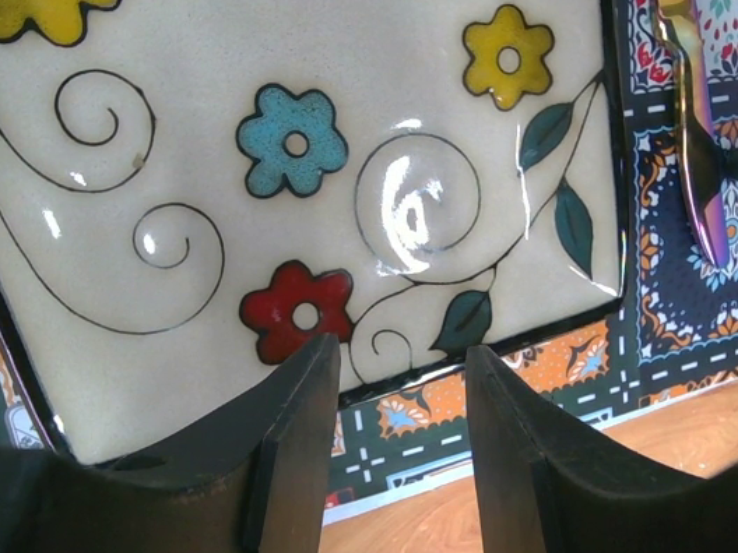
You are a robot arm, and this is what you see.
Question: How far away does pixel <626, 105> sit from the point where this was shot, in inches?
Answer: 9.1 in

Question: What's the range from the camera to pixel <343, 374>, in inches?
Answer: 8.2 in

Question: I want the one farther from the camera, pixel <615, 140> or pixel <556, 468>.
Answer: Pixel <615, 140>

Question: How far does pixel <552, 141> lie from the point of view of this shot, in inches?
Answer: 8.4 in

Question: How far is pixel <552, 141> located from pixel <626, 105>, in inches?
Answer: 1.7 in

Question: So how far away from us is pixel <610, 137> in this picture, in inches?
Answer: 8.4 in

